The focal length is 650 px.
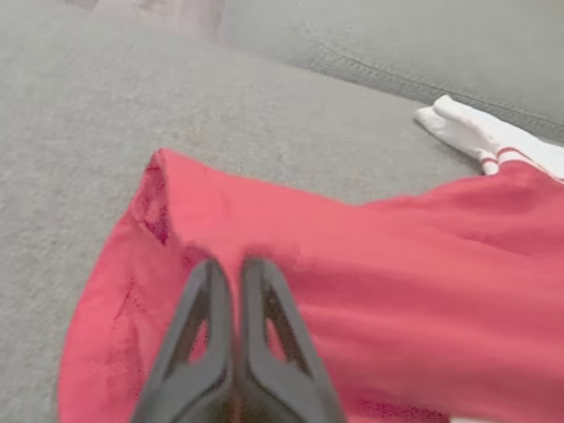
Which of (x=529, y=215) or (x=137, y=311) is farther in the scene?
(x=529, y=215)

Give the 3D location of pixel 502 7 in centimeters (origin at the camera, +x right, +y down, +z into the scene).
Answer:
(26.0, -24.1, 78.6)

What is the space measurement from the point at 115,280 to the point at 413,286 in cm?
8.3

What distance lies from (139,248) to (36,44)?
0.160 m

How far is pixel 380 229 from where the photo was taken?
20.6 cm

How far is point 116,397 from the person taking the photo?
148 millimetres

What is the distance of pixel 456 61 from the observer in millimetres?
624

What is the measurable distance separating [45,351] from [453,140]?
25.2 centimetres

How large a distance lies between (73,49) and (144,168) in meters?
0.110

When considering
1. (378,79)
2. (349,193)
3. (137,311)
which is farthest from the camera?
(378,79)

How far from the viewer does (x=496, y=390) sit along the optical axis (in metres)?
0.155

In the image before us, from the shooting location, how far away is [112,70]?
301 mm

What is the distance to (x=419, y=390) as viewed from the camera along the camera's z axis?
151mm

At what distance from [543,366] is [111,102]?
195 millimetres

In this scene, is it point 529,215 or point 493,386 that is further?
point 529,215

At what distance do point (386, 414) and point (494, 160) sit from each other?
20.5 centimetres

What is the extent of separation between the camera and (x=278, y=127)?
0.303 meters

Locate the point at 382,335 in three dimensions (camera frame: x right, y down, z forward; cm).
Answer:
(2.4, 2.9, 15.3)

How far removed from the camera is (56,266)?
0.603ft

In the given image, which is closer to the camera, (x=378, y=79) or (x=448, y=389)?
(x=448, y=389)

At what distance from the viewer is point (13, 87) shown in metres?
0.258

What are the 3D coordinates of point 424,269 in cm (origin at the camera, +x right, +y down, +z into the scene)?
(3.9, 1.6, 18.1)

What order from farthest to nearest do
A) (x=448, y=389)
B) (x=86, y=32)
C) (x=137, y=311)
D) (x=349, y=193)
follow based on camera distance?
(x=86, y=32)
(x=349, y=193)
(x=137, y=311)
(x=448, y=389)
